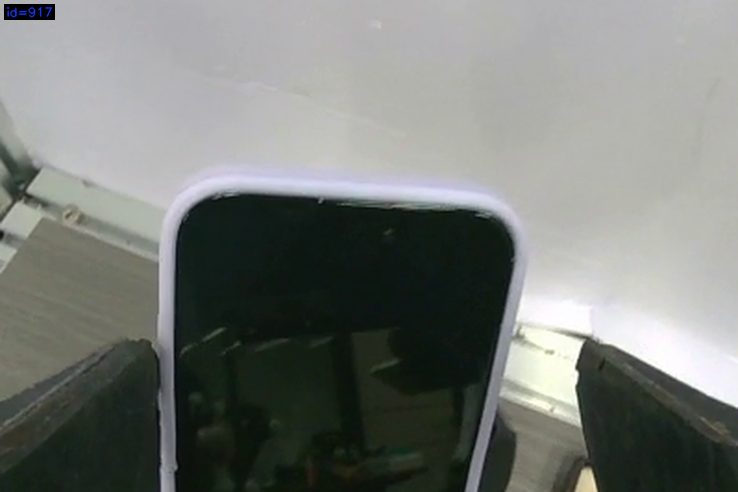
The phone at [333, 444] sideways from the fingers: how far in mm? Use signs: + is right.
-7
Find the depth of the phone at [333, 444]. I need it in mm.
161
